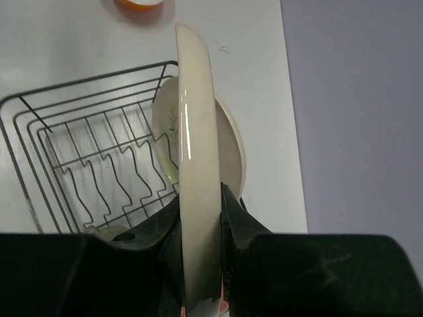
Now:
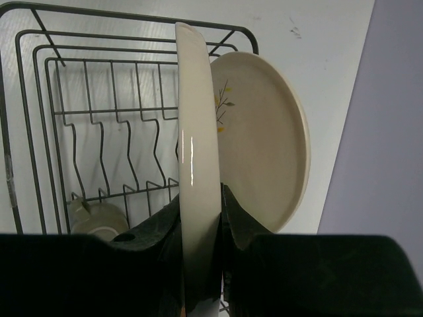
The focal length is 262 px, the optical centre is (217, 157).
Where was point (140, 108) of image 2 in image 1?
[118, 145]
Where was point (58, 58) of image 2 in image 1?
[45, 127]
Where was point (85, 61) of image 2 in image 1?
[66, 123]
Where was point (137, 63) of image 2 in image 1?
[105, 112]
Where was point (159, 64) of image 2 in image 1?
[123, 108]
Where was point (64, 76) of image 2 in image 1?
[53, 139]
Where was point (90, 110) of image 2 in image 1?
[80, 157]
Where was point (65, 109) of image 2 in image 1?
[61, 163]
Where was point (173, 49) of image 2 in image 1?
[130, 92]
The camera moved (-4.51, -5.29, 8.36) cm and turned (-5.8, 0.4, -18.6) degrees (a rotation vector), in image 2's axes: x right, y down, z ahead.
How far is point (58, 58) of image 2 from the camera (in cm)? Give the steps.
Match in image 1: (45, 127)
Lens distortion: small
Corrected for the turn = (45, 127) rotated by (5.8, -0.4, 18.6) degrees = (61, 44)
Shift in y = 44 - 58 = -14 px
Pixels from centre = 44 - 157 = -113 px
Depth = (focal length · move down - pixels from centre · move ahead) / shift = (262 · (-5.29) - (-113) · 8.36) / (-14) = (-1385.98 - (-944.68)) / (-14) = -441.3 / (-14) = 31.5 cm
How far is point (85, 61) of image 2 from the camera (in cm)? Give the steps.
Match in image 1: (66, 123)
Lens distortion: small
Corrected for the turn = (66, 123) rotated by (5.8, -0.4, 18.6) degrees = (83, 47)
Shift in y = 47 - 61 = -14 px
Pixels from centre = 47 - 157 = -110 px
Depth = (focal length · move down - pixels from centre · move ahead) / shift = (262 · (-5.29) - (-110) · 8.36) / (-14) = (-1385.98 - (-919.6)) / (-14) = -466.38 / (-14) = 33.3 cm
